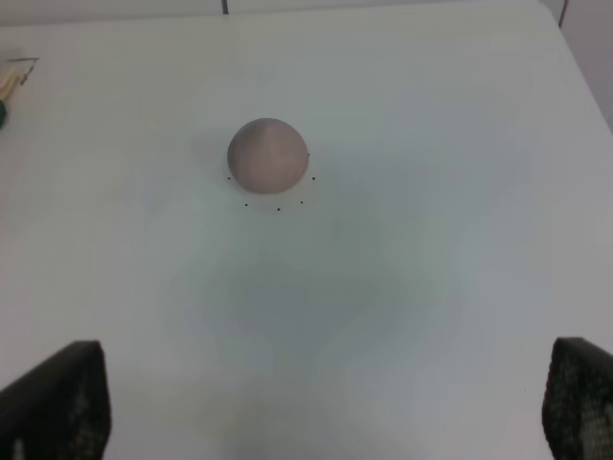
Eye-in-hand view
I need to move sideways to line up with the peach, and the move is 1.3 inches to the left.
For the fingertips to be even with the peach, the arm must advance 14.0 inches.
